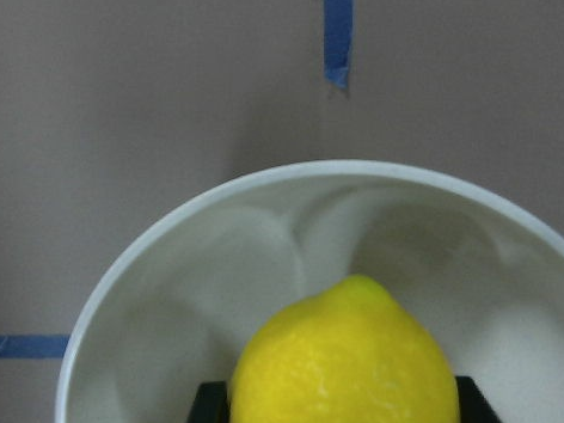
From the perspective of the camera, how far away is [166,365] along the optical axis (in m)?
0.185

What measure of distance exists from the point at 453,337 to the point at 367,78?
9.8 cm

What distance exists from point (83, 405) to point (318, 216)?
0.096 meters

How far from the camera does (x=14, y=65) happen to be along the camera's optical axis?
206mm

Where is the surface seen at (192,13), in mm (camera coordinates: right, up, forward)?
(-31, 69, 194)

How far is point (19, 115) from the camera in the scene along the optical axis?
0.209 m

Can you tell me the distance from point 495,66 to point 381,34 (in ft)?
0.130

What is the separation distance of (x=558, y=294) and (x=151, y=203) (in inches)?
5.67

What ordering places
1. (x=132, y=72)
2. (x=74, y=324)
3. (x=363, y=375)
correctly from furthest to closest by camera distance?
(x=74, y=324) > (x=132, y=72) > (x=363, y=375)

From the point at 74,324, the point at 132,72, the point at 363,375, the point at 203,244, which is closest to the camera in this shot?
the point at 363,375

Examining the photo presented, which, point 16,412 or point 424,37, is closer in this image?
point 424,37

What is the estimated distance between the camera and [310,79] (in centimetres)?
19.3

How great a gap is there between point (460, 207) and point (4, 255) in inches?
6.80

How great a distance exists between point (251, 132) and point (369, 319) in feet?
0.285

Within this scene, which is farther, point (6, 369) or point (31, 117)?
point (6, 369)

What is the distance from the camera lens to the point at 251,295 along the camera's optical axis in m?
0.202

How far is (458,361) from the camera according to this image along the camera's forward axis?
0.663 feet

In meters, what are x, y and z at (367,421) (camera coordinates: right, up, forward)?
(0.020, -0.049, 0.129)

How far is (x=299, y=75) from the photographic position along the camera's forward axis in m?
0.194

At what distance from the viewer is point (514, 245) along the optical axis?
0.171 metres

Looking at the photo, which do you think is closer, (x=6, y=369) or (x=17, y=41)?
(x=17, y=41)

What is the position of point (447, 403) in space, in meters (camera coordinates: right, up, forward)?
(0.040, -0.047, 0.135)

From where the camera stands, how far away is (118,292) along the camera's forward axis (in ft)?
0.469
